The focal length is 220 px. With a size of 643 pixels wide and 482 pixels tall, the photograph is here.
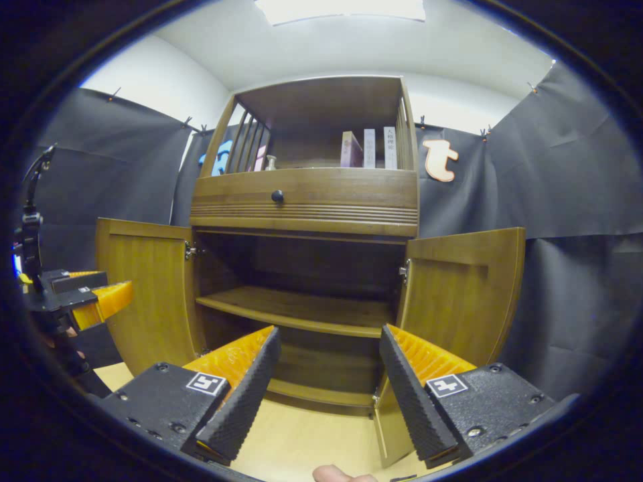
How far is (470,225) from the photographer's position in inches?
33.38

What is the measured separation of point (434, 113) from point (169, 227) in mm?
1531

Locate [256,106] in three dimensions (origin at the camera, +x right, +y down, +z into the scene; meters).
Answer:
(-0.259, -0.597, 0.656)

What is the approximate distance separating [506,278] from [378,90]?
0.719 m

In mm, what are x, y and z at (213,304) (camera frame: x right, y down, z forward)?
(-266, 173, 457)

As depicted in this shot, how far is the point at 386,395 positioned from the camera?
0.358m

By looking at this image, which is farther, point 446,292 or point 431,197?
point 431,197

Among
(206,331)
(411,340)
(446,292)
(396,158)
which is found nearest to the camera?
(411,340)

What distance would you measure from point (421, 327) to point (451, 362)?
225 millimetres

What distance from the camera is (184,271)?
445mm

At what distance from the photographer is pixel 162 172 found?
90.8 centimetres

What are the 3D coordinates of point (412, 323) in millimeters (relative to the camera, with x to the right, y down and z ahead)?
(152, 156, 314)

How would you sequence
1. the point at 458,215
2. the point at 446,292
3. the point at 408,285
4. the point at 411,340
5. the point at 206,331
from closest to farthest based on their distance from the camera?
the point at 411,340 → the point at 446,292 → the point at 408,285 → the point at 206,331 → the point at 458,215

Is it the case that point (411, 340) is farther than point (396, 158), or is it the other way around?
point (396, 158)

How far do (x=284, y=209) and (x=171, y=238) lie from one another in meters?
0.276

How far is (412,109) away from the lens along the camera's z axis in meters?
1.052

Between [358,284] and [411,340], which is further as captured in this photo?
[358,284]

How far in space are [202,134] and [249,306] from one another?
1.263 metres

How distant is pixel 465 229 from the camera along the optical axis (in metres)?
0.852

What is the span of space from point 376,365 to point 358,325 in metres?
0.378

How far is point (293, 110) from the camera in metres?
0.688

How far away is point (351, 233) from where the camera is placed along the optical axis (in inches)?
15.35

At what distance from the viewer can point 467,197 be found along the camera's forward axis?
0.860m
